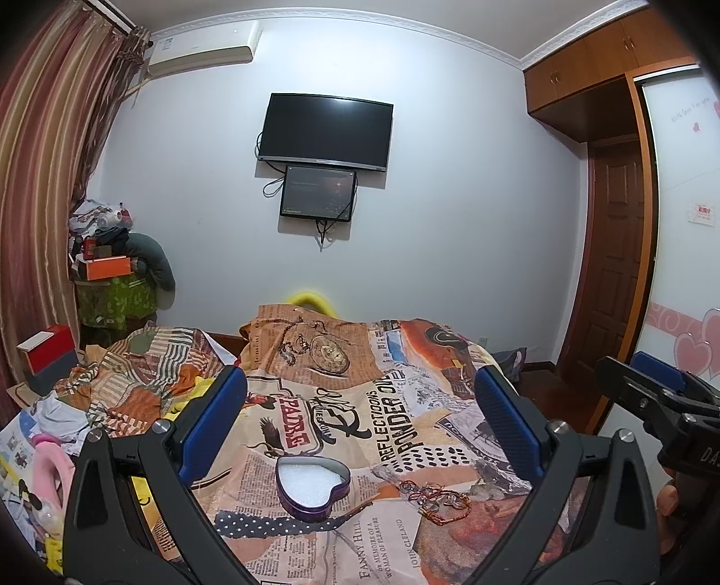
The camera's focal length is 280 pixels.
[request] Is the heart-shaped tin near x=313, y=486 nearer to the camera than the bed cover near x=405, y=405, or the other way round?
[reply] heart-shaped tin
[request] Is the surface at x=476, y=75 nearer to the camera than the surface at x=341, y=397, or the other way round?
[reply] surface at x=341, y=397
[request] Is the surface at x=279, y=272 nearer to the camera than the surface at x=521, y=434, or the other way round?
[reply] surface at x=521, y=434
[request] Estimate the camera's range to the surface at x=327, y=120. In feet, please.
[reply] 4.4
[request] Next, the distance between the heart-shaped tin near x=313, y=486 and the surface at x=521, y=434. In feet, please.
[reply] 1.0
